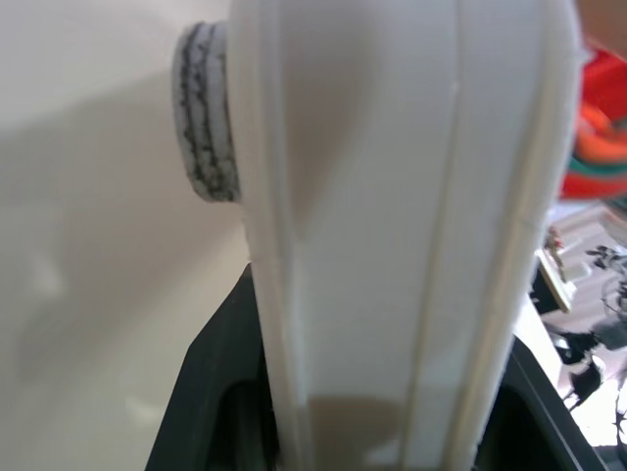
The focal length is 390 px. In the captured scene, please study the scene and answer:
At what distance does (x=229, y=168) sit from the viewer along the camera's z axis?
63 mm

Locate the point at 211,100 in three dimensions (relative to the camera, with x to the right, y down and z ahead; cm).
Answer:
(-1.6, -2.2, 6.2)

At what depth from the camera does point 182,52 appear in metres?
0.061

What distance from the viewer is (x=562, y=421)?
5.8cm

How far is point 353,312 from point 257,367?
0.017m

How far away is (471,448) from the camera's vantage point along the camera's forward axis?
0.060 meters

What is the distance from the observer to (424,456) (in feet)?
0.200

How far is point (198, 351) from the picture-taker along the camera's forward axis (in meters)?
0.063

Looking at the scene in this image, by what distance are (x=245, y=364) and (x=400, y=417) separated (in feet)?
0.084

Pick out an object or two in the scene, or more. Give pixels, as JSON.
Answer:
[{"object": "white box", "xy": [392, 226]}]

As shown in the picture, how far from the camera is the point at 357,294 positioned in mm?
57

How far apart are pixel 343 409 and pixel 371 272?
0.022 meters

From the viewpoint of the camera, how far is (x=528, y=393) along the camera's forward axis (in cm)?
6.0

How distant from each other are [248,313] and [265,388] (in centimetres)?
1.3

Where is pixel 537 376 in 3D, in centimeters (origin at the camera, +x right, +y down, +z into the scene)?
(3.7, 2.3, 6.3)
